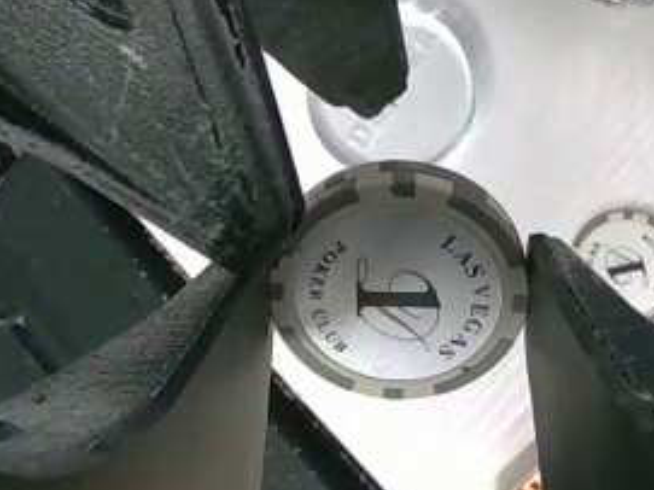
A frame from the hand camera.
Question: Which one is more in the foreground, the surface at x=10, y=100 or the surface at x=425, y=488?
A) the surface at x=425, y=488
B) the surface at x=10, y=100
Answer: B

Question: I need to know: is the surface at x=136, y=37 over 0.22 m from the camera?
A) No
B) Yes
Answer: A

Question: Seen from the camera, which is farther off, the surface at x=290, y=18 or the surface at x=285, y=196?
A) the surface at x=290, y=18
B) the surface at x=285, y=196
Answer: A

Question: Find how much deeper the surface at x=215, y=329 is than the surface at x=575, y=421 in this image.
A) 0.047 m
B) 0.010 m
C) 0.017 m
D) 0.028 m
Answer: D

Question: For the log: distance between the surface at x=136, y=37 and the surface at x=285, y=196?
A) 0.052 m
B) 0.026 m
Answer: B

